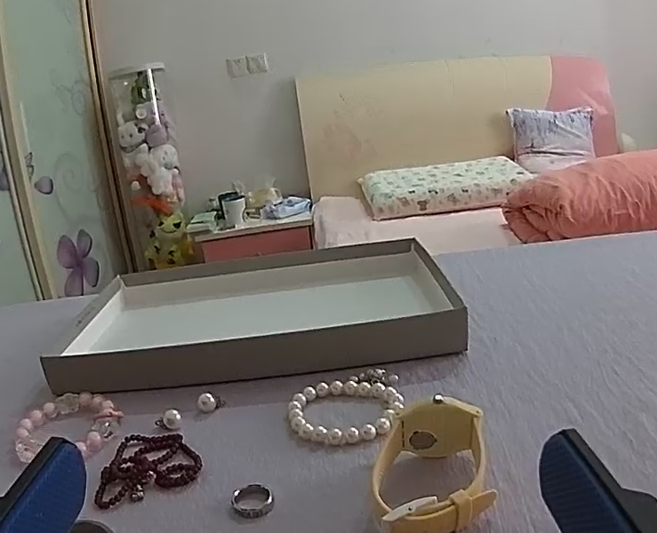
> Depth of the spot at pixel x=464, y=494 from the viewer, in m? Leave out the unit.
0.220
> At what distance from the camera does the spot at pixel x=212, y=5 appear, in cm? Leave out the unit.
222.3
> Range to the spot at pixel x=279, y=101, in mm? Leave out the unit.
2356
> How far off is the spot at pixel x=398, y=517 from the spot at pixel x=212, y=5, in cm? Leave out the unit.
244.2
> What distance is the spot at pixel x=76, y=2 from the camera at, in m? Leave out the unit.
2.056
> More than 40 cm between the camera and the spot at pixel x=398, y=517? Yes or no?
No
